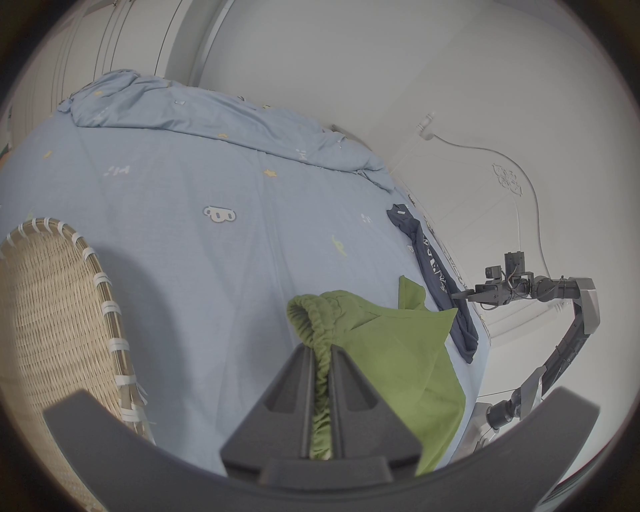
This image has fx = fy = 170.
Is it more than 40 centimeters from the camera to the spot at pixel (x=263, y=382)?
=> Nope
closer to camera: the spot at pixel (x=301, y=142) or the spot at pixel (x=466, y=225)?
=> The spot at pixel (x=301, y=142)
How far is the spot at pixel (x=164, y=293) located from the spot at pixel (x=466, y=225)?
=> About 119.2 centimeters
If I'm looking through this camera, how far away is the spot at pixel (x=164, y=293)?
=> About 14.9 centimeters
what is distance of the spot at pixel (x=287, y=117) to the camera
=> About 55.4 centimeters
